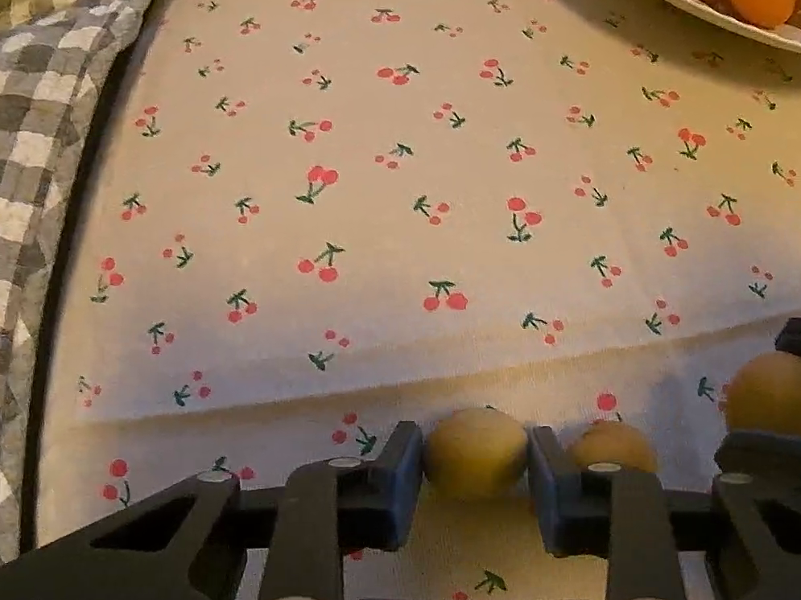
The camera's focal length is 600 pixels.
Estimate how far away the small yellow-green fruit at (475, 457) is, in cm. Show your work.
Real span: about 2.3 cm
Opposite edges: (475, 408), (475, 499)
Span in the image = 499 - 408 = 91 px
Distance = focal length * real span / span in the image = 600 * 2.3 / 91 = 15.2 cm
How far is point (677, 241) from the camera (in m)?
0.212
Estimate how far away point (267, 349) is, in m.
0.184
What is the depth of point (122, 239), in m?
0.200
